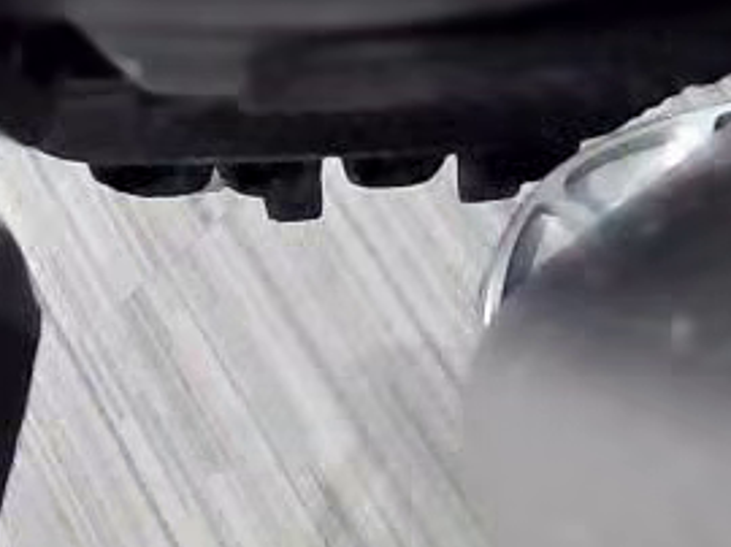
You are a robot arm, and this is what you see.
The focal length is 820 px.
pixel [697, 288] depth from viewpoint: 4.8 inches
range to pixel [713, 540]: 4.8 inches
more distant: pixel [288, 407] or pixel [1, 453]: pixel [288, 407]
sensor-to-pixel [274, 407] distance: 29.6 inches
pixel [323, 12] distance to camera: 2.2 inches
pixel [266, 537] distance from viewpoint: 29.9 inches
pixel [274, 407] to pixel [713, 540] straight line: 25.6 inches
